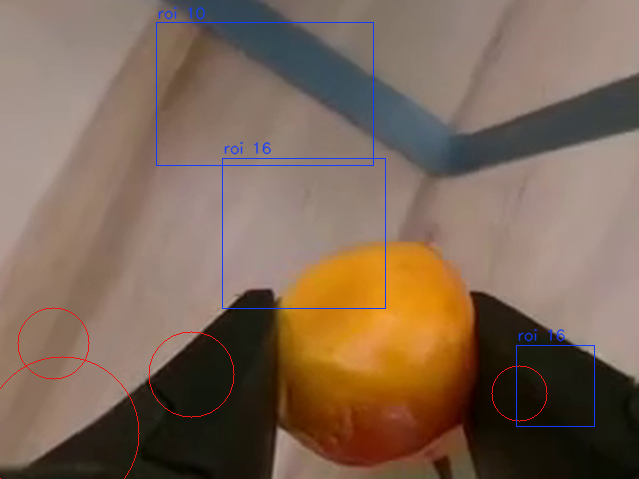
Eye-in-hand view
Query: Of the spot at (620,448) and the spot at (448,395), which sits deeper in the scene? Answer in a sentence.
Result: In terms of distance to the camera, between the spot at (620,448) and the spot at (448,395) the larger belongs to the spot at (448,395).
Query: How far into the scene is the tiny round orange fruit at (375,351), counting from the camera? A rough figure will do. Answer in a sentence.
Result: The tiny round orange fruit at (375,351) sits 9 cm from the camera.
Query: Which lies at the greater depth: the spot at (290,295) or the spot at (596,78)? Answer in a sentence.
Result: Out of the spot at (290,295) and the spot at (596,78), the one further from the camera is the spot at (596,78).
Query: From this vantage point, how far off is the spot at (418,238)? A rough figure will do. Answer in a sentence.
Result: Relative to the camera, the spot at (418,238) sits at a depth of 22 cm.
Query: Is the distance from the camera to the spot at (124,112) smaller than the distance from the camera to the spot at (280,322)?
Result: No
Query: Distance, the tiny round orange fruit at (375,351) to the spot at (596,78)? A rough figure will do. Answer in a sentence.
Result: The 3D distance between the tiny round orange fruit at (375,351) and the spot at (596,78) comes to 19 cm.
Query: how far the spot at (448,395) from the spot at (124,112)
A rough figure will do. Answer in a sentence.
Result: The segment joining the spot at (448,395) and the spot at (124,112) has a length of 14 cm.
